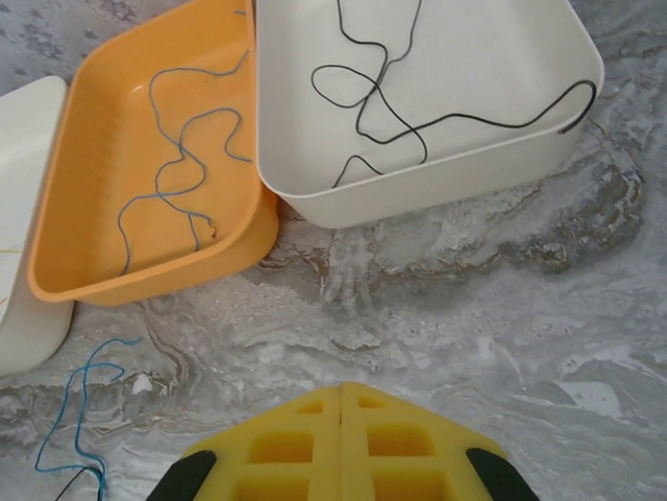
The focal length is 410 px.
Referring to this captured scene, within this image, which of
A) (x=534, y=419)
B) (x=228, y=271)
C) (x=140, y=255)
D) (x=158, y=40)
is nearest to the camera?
(x=534, y=419)

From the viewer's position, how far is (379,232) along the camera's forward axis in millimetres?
355

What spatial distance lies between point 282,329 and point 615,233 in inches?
10.47

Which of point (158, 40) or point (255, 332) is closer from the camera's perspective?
point (255, 332)

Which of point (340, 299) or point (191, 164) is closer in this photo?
point (340, 299)

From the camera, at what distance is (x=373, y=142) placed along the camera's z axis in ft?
1.280

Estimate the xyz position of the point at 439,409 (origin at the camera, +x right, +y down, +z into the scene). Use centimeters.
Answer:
(7.3, 11.1, 28.4)

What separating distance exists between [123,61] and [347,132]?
0.332 metres

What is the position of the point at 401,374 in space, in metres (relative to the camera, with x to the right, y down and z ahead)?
(0.050, 0.091, 0.301)

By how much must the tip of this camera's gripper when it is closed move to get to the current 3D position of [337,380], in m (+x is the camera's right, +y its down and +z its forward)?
(0.001, 0.065, 0.222)

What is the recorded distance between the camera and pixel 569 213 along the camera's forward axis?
30.8cm

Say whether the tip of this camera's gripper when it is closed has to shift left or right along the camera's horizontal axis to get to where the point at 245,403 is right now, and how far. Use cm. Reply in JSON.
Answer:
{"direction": "left", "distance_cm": 7.4}

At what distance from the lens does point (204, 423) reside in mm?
337

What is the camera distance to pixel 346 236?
365 millimetres

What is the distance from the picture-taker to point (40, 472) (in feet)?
1.217

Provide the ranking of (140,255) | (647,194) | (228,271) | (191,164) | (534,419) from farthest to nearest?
(191,164) → (140,255) → (228,271) → (647,194) → (534,419)

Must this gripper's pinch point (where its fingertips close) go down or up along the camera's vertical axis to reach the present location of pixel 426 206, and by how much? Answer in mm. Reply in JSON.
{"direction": "up", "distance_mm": 72}

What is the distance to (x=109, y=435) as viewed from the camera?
36.2cm

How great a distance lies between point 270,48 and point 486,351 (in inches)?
13.85

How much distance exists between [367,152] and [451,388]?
0.729ft

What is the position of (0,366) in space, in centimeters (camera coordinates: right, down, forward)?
(-31.8, 11.0, 38.3)

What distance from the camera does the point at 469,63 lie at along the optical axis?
39.3cm

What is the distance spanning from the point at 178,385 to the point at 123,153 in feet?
1.011

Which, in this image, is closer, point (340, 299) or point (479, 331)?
point (479, 331)

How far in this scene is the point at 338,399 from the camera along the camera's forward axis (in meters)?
0.083

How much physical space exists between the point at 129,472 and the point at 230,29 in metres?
0.488

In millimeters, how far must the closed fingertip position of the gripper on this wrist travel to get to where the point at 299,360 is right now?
247
